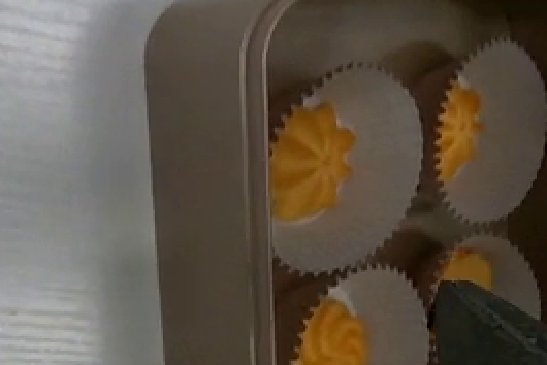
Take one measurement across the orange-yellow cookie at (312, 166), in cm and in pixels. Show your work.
True size ≈ 3.8 cm
Edge pixels: (312, 108), (312, 215)
Apparent size = 215 - 108 = 107 px
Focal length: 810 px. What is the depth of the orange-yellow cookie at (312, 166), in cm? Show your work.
Depth = focal length · true size / apparent size = 810 · 3.8 / 107 = 28.8 cm
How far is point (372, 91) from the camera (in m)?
0.295
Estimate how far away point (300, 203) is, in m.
0.284
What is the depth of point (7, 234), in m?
0.238
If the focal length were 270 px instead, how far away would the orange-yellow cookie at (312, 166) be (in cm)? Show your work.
Depth = focal length · true size / apparent size = 270 · 3.8 / 107 = 9.6 cm
